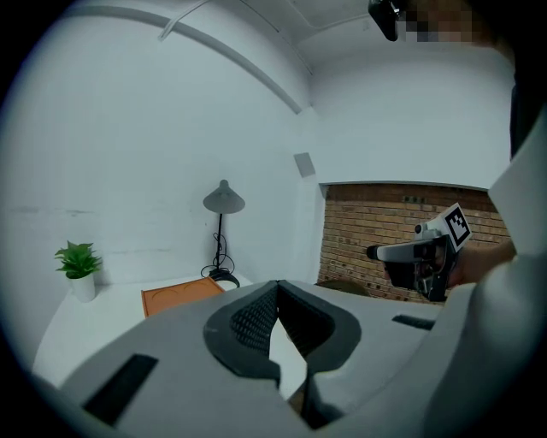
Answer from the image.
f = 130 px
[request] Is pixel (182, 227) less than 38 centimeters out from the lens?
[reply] no
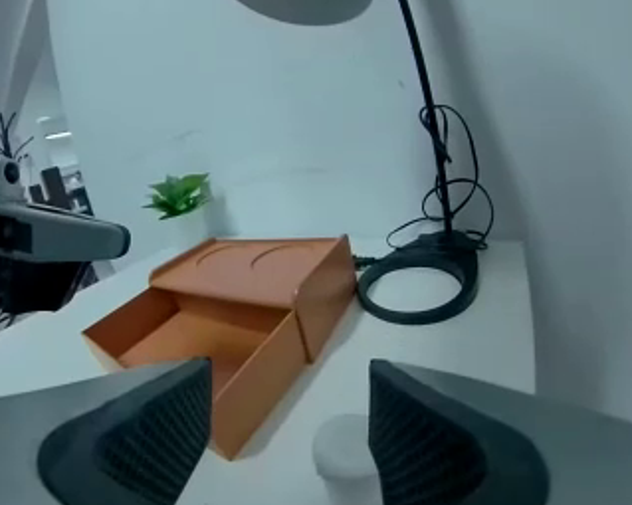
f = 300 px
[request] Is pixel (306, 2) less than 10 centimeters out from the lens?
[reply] no
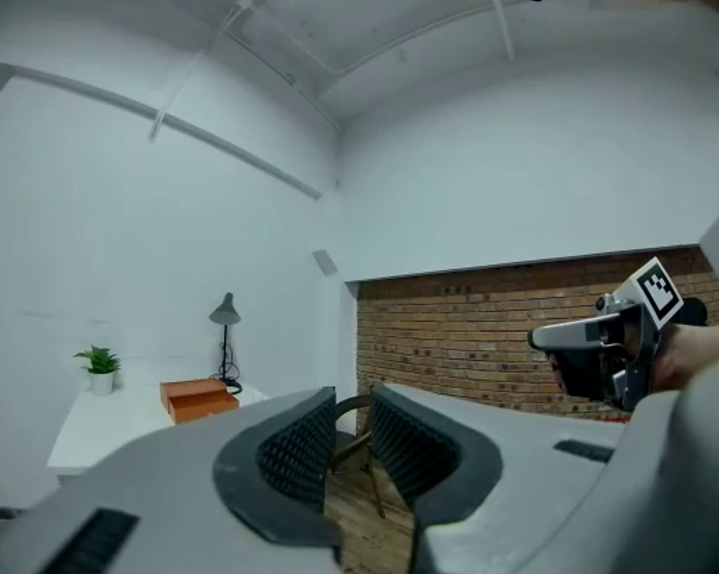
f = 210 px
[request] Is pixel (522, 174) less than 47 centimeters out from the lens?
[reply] no
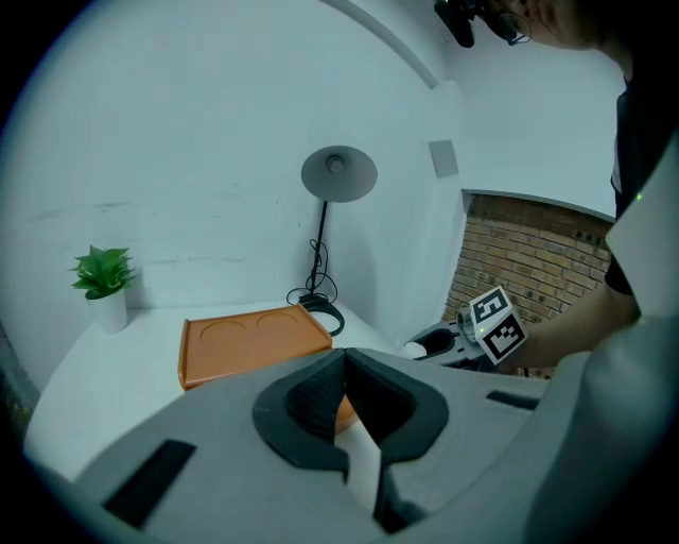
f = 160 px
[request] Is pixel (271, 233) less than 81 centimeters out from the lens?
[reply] yes
